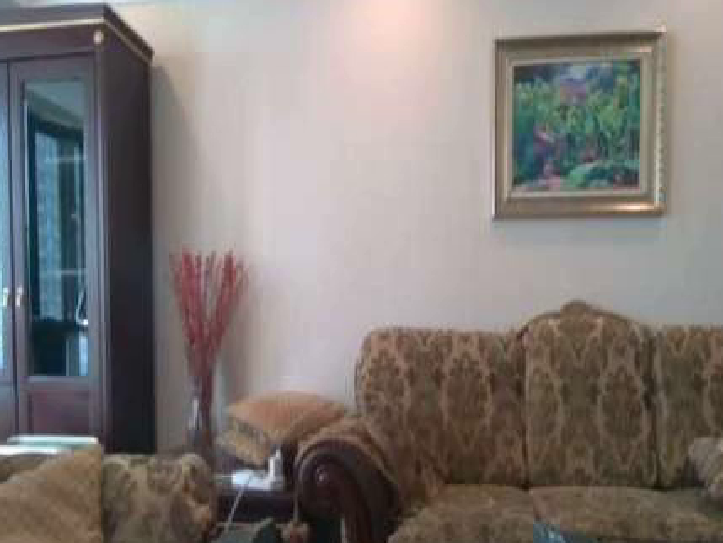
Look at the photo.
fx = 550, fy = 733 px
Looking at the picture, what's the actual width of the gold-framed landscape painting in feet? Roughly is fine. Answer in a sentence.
The gold-framed landscape painting measures 3 feet across.
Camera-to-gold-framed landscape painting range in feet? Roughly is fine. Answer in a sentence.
Along the camera's viewing axis, the gold-framed landscape painting is 9 feet out.
